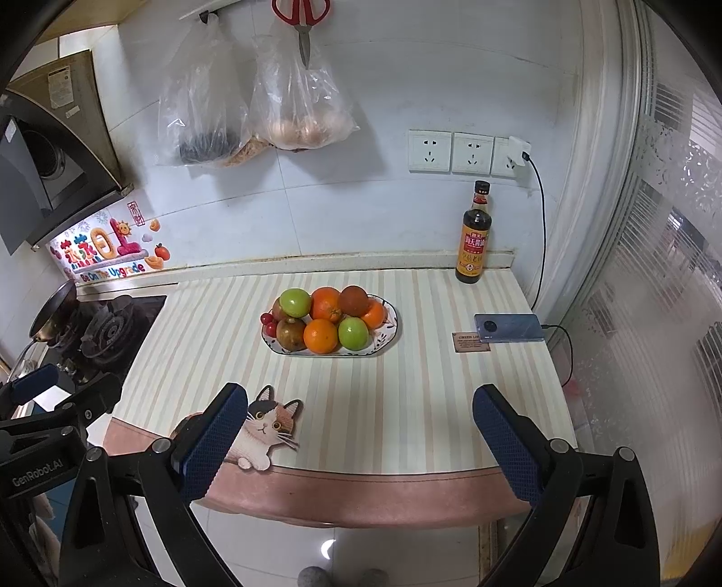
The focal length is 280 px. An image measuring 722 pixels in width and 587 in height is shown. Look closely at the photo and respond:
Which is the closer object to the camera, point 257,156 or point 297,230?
point 257,156

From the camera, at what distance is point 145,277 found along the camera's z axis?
28.92 inches

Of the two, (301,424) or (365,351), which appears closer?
(301,424)

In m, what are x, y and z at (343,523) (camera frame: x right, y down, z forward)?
(-0.023, 0.323, 0.323)

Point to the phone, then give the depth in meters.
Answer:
(510,328), 0.526 meters

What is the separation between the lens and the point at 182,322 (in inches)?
24.57

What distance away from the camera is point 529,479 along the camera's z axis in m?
0.062

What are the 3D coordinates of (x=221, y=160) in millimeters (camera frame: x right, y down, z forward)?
(-259, -276, 428)

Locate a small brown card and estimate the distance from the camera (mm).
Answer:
[469,341], 523 mm

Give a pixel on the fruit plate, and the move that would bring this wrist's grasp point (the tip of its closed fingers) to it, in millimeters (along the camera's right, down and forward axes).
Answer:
[391, 332], offset (61, 13, 403)

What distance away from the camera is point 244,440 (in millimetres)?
416

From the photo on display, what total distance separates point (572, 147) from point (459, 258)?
375 mm

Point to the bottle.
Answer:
[474,235]

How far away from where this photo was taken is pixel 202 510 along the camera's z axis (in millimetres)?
869

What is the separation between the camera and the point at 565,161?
411mm

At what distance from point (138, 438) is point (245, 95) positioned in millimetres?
707

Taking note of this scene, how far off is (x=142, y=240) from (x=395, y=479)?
89.4cm

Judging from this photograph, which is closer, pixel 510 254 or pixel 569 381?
pixel 569 381

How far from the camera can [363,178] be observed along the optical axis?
0.534 m

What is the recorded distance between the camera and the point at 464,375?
0.474 m

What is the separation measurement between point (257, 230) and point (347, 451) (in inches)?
20.88
